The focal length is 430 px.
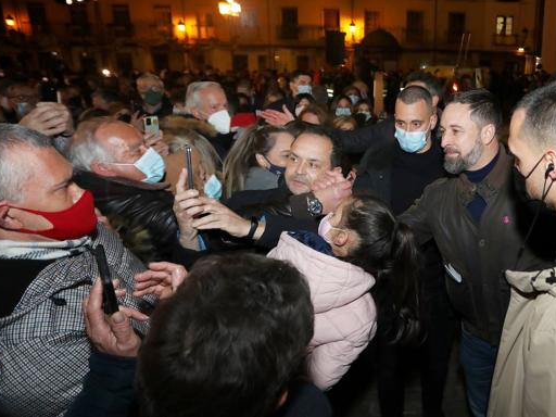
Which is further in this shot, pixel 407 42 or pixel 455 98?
pixel 407 42

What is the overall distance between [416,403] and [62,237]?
300 centimetres

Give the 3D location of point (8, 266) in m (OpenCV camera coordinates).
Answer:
(-0.93, 0.20, 1.50)

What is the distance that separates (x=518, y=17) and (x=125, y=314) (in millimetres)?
48469

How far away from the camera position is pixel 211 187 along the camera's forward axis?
10.3 ft

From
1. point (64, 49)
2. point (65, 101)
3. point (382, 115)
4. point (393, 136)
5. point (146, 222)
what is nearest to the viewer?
point (146, 222)

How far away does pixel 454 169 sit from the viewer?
8.55ft

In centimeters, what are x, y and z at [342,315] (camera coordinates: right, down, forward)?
(31, 50, 201)

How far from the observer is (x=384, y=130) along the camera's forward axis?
3989 millimetres

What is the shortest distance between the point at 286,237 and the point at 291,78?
6.33 meters

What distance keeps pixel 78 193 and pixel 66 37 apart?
139 ft

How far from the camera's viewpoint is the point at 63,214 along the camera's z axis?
5.56 ft

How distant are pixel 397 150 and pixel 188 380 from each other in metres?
3.14

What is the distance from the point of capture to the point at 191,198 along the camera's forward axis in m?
2.13

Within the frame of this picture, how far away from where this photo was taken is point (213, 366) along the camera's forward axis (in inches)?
35.5

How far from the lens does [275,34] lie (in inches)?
1549

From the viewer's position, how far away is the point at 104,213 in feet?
8.20

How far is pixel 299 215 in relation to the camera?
236 centimetres

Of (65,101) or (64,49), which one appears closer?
(65,101)

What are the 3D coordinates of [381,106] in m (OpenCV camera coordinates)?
(1.89, -1.85, 7.71)

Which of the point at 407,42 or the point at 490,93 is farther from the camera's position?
the point at 407,42

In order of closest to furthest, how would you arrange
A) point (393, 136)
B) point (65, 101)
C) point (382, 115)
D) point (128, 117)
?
point (393, 136) < point (128, 117) < point (382, 115) < point (65, 101)

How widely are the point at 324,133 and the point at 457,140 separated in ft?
2.85
